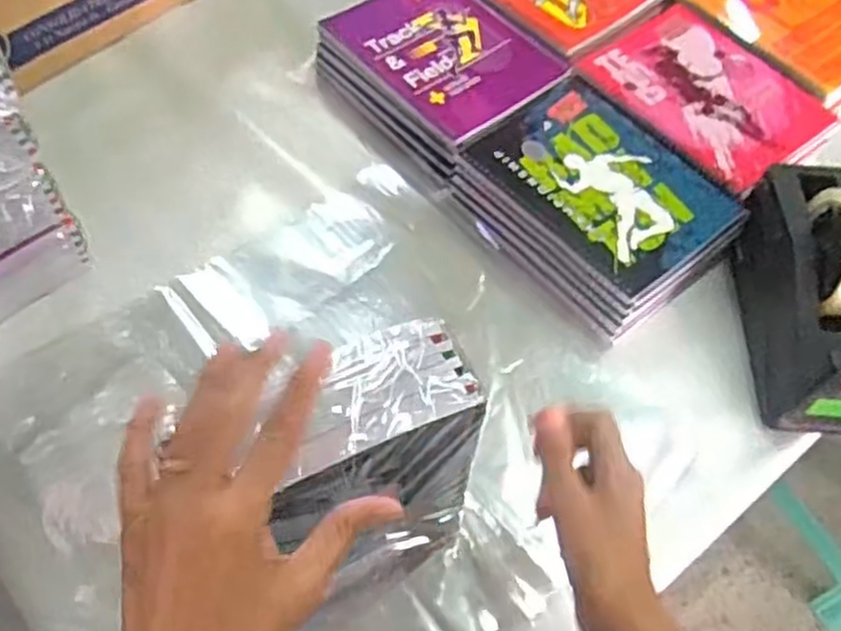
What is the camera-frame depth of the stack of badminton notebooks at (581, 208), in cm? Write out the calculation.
Opposite edges: (500, 121), (688, 284)
Physical span across the line of sight ≈ 21.9 cm
Apparent span = √((688 − 500)² + (284 − 121)²) = 249 px
Focal length ≈ 770 px
Depth = focal length × physical span ÷ apparent span = 770 × 21.9 ÷ 249 = 67.7 cm
